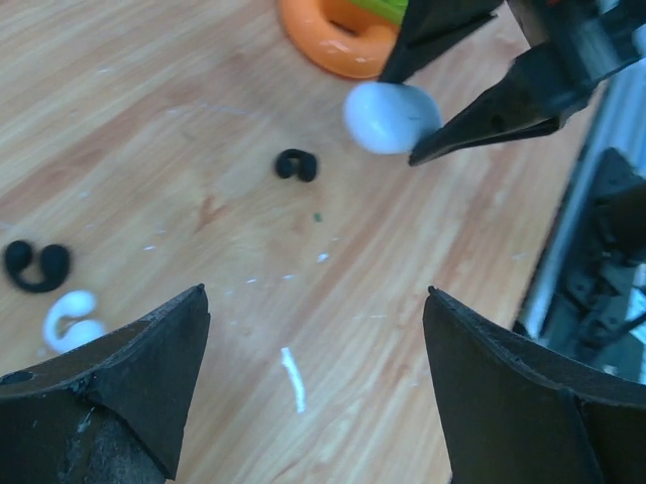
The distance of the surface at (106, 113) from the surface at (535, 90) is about 20.4 cm.
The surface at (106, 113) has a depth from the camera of 22.9 cm.
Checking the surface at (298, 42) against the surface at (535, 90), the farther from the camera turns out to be the surface at (298, 42).
